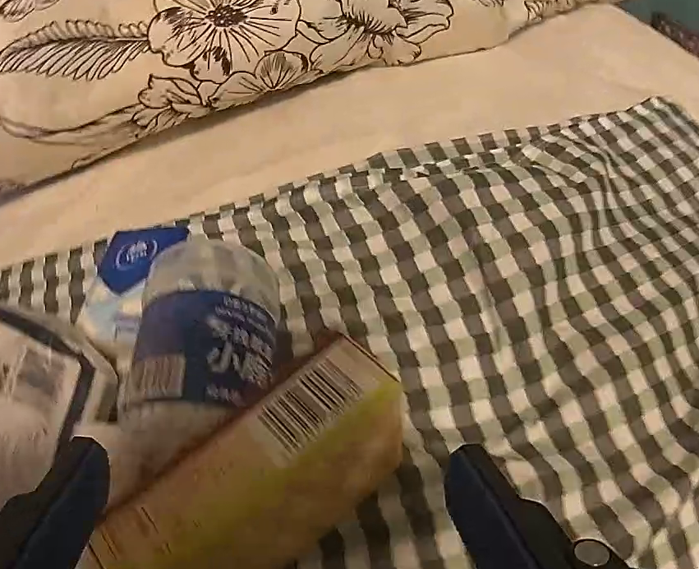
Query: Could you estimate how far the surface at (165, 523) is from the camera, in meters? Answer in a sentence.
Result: Along the camera's viewing axis, the surface at (165, 523) is 0.123 m out.
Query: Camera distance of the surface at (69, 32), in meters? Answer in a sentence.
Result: The distance between the lens and the surface at (69, 32) is 0.266 m.
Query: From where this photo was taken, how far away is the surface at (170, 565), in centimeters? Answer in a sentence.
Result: The estimated depth of the surface at (170, 565) from the camera is 11.6 cm.
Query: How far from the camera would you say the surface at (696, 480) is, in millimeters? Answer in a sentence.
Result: From the viewpoint of this photo, the surface at (696, 480) is 165 mm away.
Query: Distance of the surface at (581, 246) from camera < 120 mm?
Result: No.
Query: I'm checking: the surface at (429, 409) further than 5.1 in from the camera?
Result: Yes.
